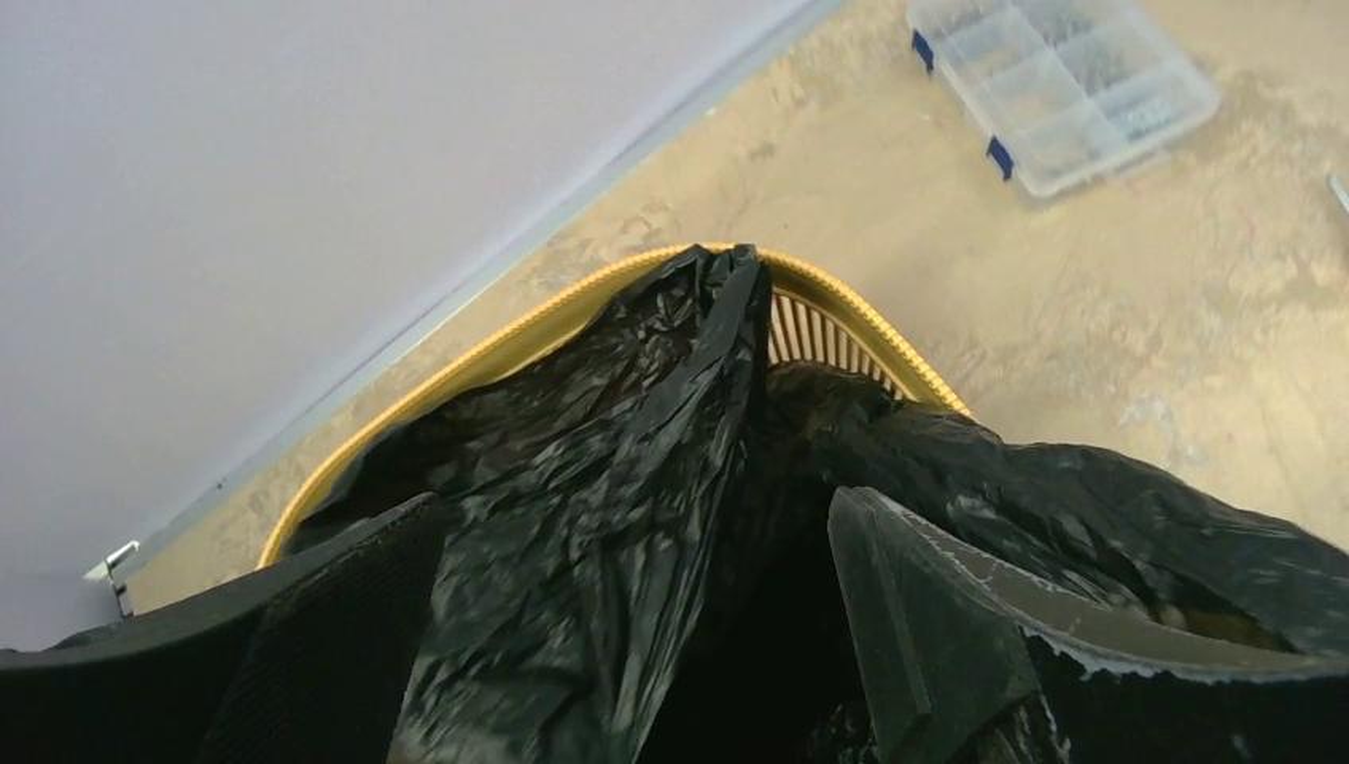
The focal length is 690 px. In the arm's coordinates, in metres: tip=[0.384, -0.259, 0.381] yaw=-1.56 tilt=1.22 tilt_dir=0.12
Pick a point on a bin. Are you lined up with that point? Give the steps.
Bin: at (831, 330)
Going straight down, the gripper lands at: (672, 515)
Gap right in the picture ≈ 0.038 m
Gap up in the picture ≈ 0.072 m
Picture right, in the arm's axes = (cos(yaw), sin(yaw)) = (cos(-1.56), sin(-1.56)) = (0.011, -1.000)
Picture up, in the arm's axes = (-sin(yaw), cos(yaw)) = (1.000, 0.011)
Move = gap right × picture right + gap up × picture up = 0.038 × (0.011, -1.000) + 0.072 × (1.000, 0.011) = (0.072, -0.037) m
Target = tip + move = (0.384, -0.259) + (0.072, -0.037) = (0.456, -0.296) m
Distance to move = √(0.072² + (-0.037)²) = 0.081 m
Lined up (within 0.02 m)? 0.081 ≥ 0.02, so no
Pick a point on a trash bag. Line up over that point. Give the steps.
Trash bag: at (583, 454)
Going straight down, the gripper lands at: (672, 515)
Gap right in the picture ≈ -0.029 m
Gap up in the picture ≈ 0.019 m
Picture right, in the arm's axes = (cos(yaw), sin(yaw)) = (cos(-1.56), sin(-1.56)) = (0.011, -1.000)
Picture up, in the arm's axes = (-sin(yaw), cos(yaw)) = (1.000, 0.011)
Move = gap right × picture right + gap up × picture up = -0.029 × (0.011, -1.000) + 0.019 × (1.000, 0.011) = (0.019, 0.029) m
Target = tip + move = (0.384, -0.259) + (0.019, 0.029) = (0.403, -0.230) m
Distance to move = √(0.019² + 0.029²) = 0.035 m
Lined up before moving (within 0.02 m)? 0.035 ≥ 0.02, so no
